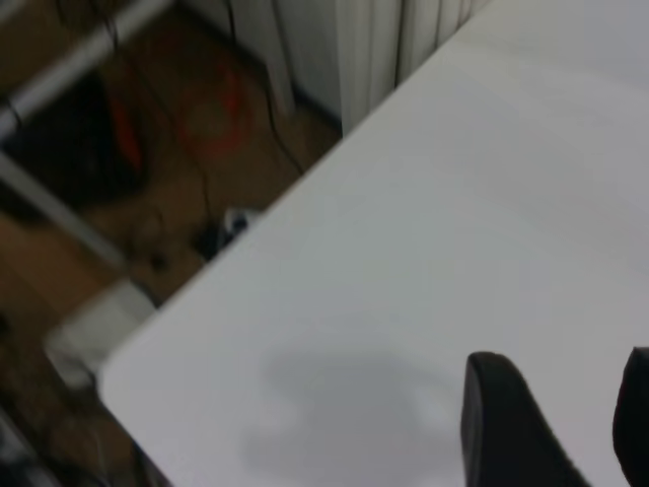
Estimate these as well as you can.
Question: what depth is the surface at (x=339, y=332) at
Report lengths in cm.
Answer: Approx. 48 cm

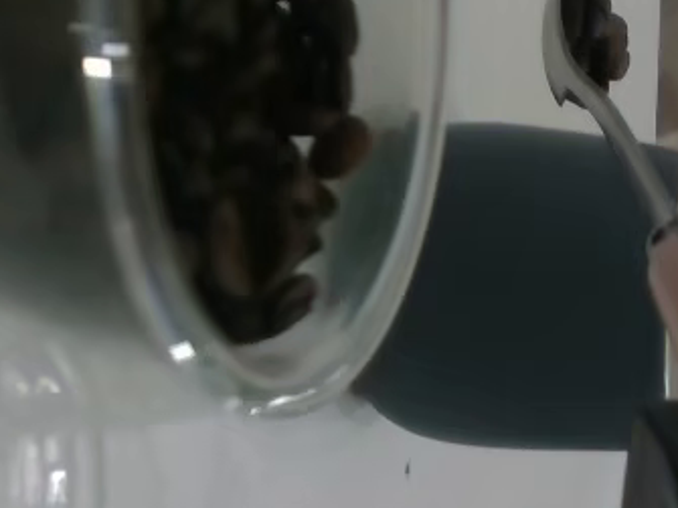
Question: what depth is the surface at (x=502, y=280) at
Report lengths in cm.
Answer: Approx. 31 cm

